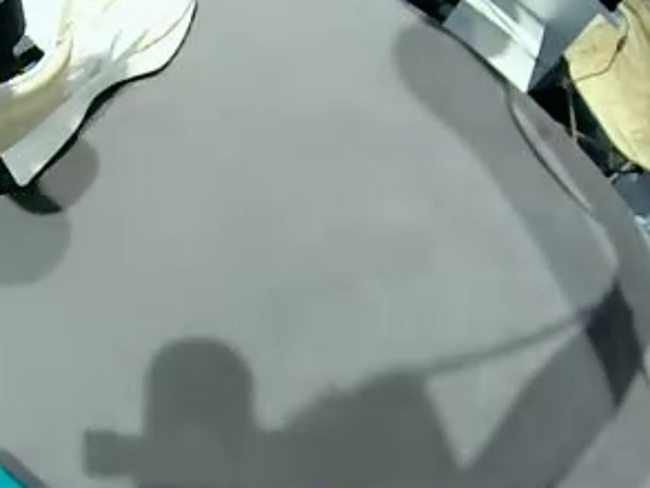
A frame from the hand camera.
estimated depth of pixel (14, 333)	25.9 cm
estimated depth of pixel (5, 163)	27.3 cm
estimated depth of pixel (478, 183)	43.1 cm
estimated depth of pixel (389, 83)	44.3 cm
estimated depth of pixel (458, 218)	40.6 cm
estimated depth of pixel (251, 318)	31.6 cm
